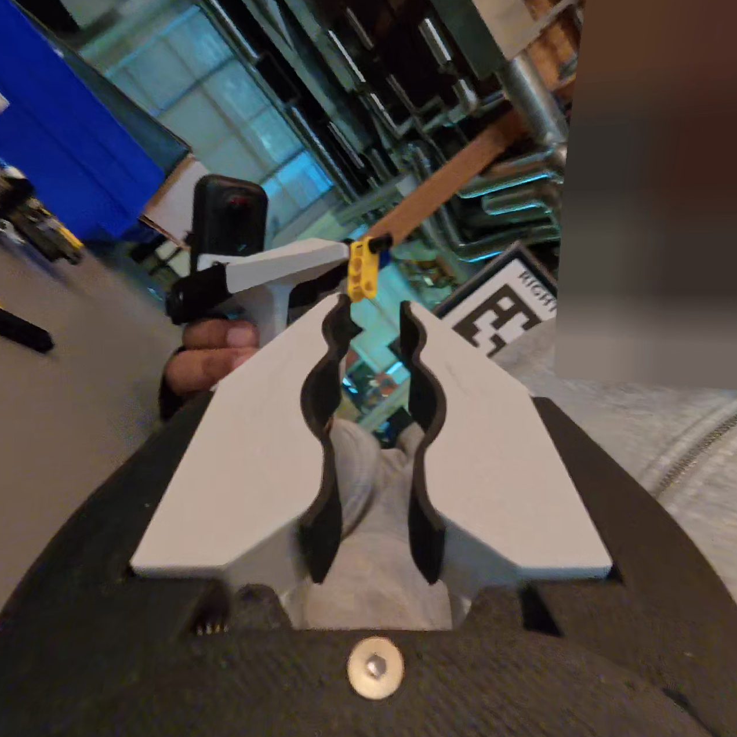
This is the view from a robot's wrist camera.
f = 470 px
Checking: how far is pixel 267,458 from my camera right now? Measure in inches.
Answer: Its depth is about 3.2 inches.
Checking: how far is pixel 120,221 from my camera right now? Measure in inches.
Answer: Its depth is about 17.4 inches.
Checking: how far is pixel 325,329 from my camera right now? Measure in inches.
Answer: Its depth is about 4.7 inches.
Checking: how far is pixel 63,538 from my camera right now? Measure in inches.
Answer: Its depth is about 2.7 inches.
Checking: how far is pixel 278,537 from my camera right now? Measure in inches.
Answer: Its depth is about 2.7 inches.
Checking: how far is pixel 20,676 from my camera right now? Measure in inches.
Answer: Its depth is about 2.2 inches.
